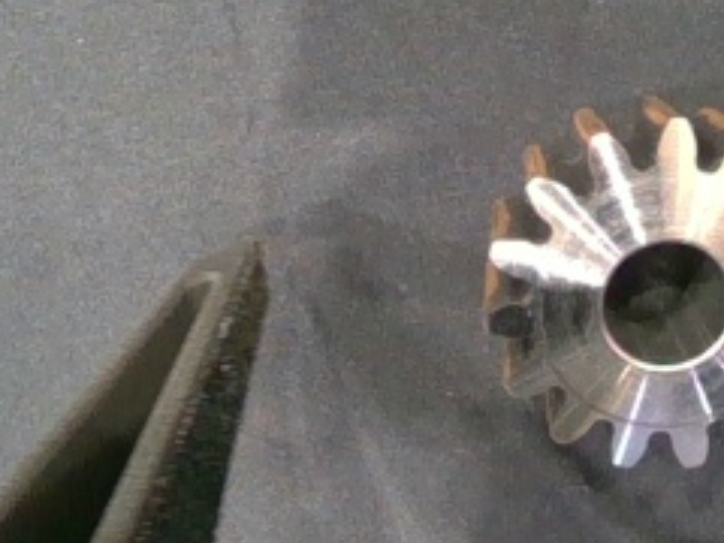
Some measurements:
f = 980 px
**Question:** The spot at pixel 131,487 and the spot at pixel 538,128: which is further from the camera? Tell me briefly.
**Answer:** Probably the spot at pixel 538,128.

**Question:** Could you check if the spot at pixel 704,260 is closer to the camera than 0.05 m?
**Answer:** no

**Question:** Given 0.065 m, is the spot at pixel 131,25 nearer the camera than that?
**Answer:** no

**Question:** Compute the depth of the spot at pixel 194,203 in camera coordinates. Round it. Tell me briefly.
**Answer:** 0.14 m.

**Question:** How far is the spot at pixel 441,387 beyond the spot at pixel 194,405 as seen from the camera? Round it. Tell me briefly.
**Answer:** Roughly 0.04 m farther from the camera.

